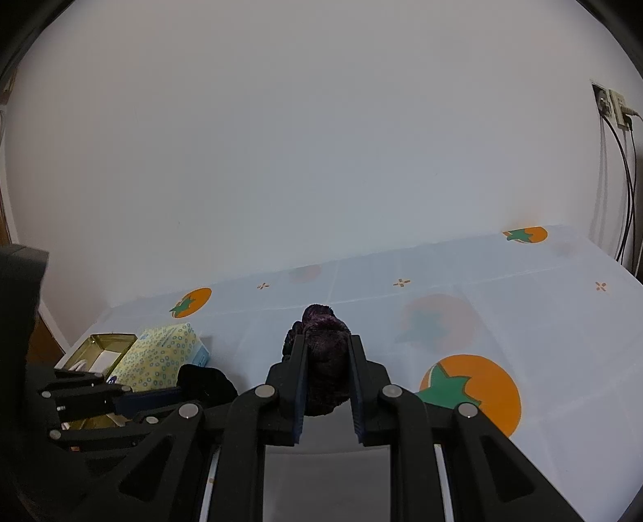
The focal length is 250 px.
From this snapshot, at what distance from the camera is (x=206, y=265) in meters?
0.38

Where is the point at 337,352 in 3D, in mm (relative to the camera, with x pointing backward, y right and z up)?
(-109, 7, -41)

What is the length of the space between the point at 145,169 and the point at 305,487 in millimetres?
442

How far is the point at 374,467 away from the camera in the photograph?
0.11 metres

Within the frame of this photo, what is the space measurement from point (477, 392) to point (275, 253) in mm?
298

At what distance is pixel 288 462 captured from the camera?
126mm

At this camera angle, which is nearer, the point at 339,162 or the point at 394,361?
the point at 394,361

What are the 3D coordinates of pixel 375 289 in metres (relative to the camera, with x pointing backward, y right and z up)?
(-0.292, 0.064, -0.033)

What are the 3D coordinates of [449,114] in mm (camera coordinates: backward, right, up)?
(-244, 155, 184)

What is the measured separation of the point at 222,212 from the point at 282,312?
165 millimetres

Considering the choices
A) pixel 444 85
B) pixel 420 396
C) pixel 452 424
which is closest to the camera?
pixel 452 424

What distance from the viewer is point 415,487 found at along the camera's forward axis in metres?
0.04

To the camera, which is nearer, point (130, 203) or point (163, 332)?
point (163, 332)

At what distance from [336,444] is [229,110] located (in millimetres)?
365

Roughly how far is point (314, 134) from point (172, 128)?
207 mm

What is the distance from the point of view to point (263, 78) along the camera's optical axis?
249mm

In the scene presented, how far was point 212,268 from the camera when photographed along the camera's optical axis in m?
0.38

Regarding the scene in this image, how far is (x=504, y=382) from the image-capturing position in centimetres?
13.2

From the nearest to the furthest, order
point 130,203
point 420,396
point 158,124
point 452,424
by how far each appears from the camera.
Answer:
point 452,424 → point 420,396 → point 158,124 → point 130,203

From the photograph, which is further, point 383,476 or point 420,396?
point 420,396

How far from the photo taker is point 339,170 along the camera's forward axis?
0.970 ft

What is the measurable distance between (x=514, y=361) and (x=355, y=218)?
24.5 centimetres

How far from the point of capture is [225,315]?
0.32 metres
